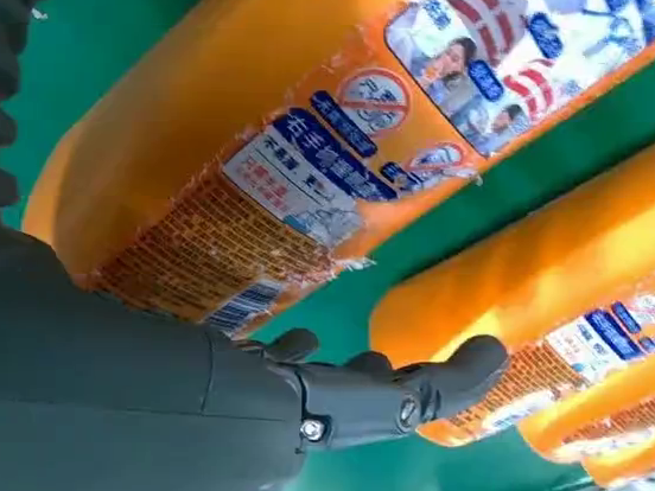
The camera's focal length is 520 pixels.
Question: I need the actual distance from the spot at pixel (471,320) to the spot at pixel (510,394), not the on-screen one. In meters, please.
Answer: 0.041

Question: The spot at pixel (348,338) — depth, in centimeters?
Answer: 30.1

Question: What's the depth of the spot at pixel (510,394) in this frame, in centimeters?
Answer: 22.0

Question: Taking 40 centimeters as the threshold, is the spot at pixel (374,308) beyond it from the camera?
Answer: No

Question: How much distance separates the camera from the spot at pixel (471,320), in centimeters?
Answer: 21.0

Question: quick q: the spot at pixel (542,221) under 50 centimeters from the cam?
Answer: Yes

